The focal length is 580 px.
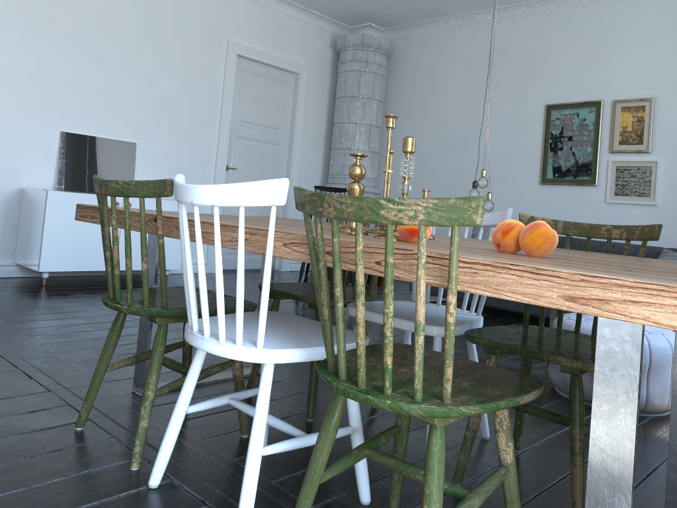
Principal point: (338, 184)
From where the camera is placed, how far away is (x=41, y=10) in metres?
4.84

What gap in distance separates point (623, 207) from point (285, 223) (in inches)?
166

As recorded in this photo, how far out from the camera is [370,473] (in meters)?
1.75

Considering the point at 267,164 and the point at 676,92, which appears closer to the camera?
the point at 676,92

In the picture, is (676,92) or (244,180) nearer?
(676,92)

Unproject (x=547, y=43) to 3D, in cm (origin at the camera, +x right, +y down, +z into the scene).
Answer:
(214, -144, 598)

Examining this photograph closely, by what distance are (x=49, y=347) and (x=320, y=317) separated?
2096 mm

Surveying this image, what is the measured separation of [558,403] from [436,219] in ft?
6.61

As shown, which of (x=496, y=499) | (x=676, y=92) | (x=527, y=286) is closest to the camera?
(x=527, y=286)

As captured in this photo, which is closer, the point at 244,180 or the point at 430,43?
the point at 244,180

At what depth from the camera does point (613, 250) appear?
16.3 ft

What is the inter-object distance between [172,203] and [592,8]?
442 centimetres

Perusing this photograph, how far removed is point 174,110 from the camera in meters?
5.76

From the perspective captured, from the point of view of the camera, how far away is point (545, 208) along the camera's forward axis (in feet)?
19.1

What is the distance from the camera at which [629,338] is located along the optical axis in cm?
108

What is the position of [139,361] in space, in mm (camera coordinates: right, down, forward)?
(-679, 605, 1991)

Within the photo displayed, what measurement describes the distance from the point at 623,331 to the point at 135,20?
17.4 ft

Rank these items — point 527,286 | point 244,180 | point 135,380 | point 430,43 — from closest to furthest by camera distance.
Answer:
point 527,286
point 135,380
point 244,180
point 430,43

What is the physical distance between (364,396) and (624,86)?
5.23 m

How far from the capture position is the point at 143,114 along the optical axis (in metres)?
5.53

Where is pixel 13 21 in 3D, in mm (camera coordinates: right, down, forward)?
(-2615, -1312, 4685)

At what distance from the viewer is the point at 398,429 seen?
4.80ft

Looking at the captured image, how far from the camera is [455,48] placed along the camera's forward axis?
6.74m
